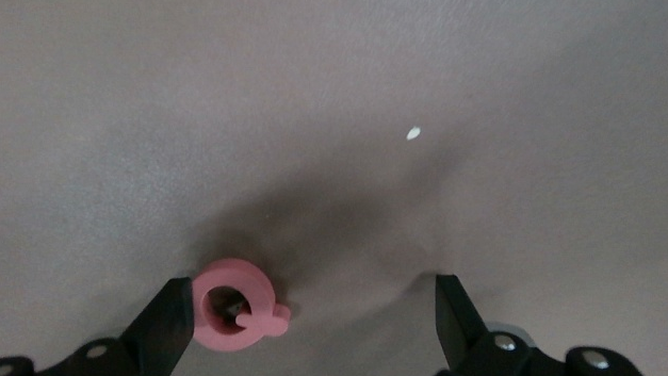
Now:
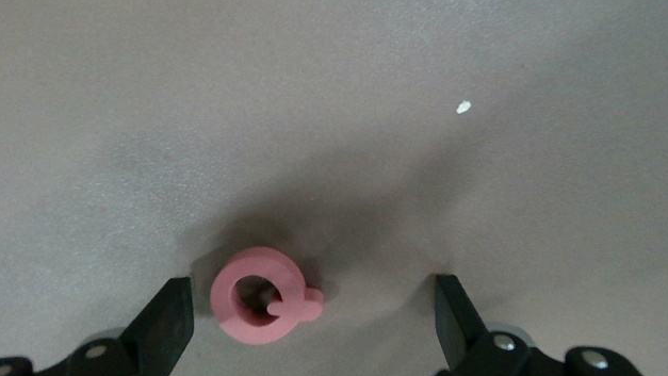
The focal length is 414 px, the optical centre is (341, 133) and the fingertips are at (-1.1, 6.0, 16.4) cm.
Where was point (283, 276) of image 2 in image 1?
[255, 290]
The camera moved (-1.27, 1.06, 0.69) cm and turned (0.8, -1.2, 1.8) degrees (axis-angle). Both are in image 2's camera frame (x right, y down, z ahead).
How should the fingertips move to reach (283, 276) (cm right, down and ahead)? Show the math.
Match in image 1: (255, 290)
Lens distortion: small
Without the rotation = (255, 290) rotated by (-0.8, 1.2, -1.8) degrees = (269, 299)
Shift in y = 299 − 276 = 23 px
Pixels from centre = 299 − 133 = 166 px
Depth = (focal length × move down − pixels from centre × move ahead) / shift = (414 × 1.06 − 166 × 0.69) / 23 = (438.84 − 114.54) / 23 = 324.3 / 23 = 14.1 cm
Right of the camera = (x − centre x) × depth / focal length = (283 − 341) × 14.1 / 414 = -2.0 cm
Down from the camera = (y − centre y) × depth / focal length = (276 − 133) × 14.1 / 414 = 4.9 cm
Offset = (right, down, depth) − fingertips = (-2.0, 4.9, 14.1) − (-1.1, 6.0, 16.4) = (-0.9, -1.1, -2.3) cm
Between the fingers? maybe
